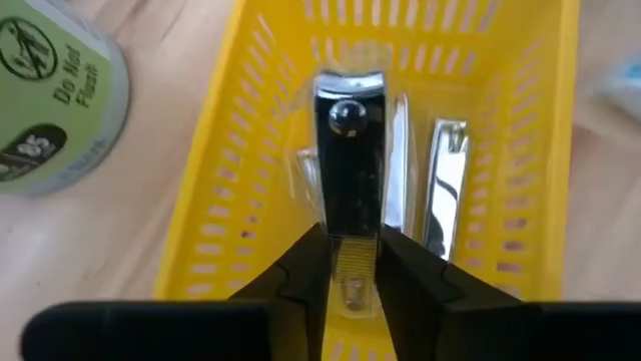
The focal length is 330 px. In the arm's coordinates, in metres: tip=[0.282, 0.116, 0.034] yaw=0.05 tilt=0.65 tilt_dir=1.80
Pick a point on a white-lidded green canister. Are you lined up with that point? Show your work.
White-lidded green canister: at (63, 69)
Going straight down, the gripper lands at: (353, 239)
Gap right in the picture ≈ -0.122 m
Gap up in the picture ≈ 0.075 m
Picture right, in the arm's axes = (cos(yaw), sin(yaw)) = (cos(0.05), sin(0.05)) = (0.999, 0.050)
Picture up, in the arm's axes = (-sin(yaw), cos(yaw)) = (-0.050, 0.999)
Move = gap right × picture right + gap up × picture up = -0.122 × (0.999, 0.050) + 0.075 × (-0.050, 0.999) = (-0.126, 0.069) m
New position = tip + move = (0.282, 0.116) + (-0.126, 0.069) = (0.156, 0.185) m
Length of the move = √((-0.126)² + 0.069²) = 0.144 m
Lined up (within 0.02 m)? 0.144 ≥ 0.02, so no
